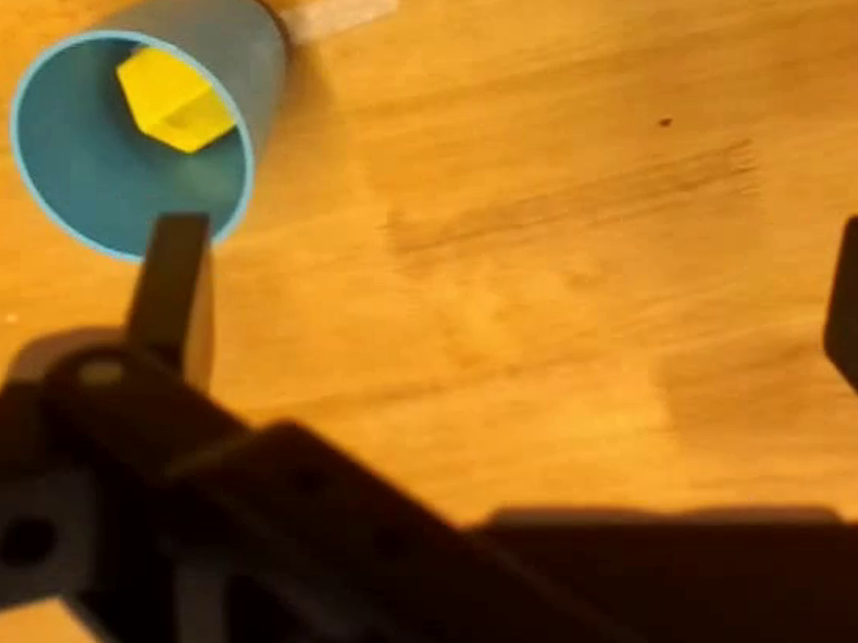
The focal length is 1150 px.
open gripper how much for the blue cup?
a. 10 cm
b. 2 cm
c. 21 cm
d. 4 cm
a
